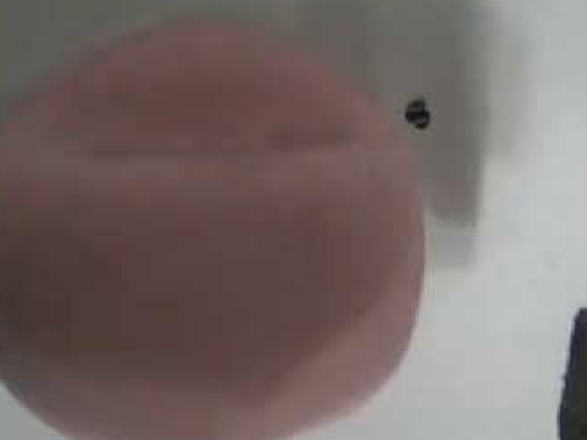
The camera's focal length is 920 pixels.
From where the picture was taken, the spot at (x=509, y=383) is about 7.0 inches away.
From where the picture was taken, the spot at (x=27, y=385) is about 5.1 inches away.
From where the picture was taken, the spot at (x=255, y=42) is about 5.6 inches away.
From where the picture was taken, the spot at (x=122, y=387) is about 5.0 inches away.
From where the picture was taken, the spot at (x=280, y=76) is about 5.4 inches away.
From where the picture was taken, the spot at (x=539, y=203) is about 6.5 inches away.
